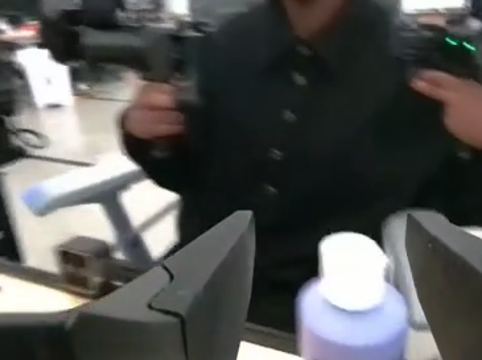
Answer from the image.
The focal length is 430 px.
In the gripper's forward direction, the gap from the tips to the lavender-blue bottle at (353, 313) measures 53 millimeters.
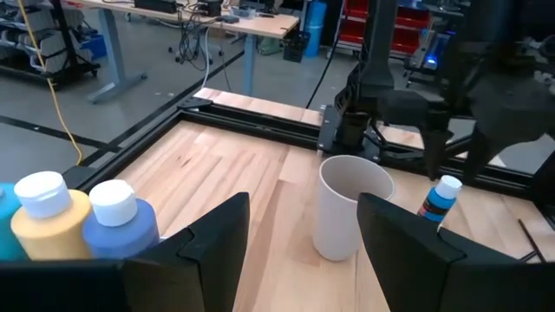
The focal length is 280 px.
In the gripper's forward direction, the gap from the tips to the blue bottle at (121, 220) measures 76 millimeters.
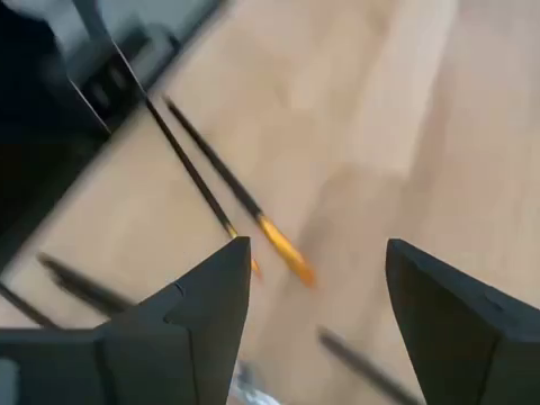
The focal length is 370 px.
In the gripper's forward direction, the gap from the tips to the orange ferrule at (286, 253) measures 80 millimeters.
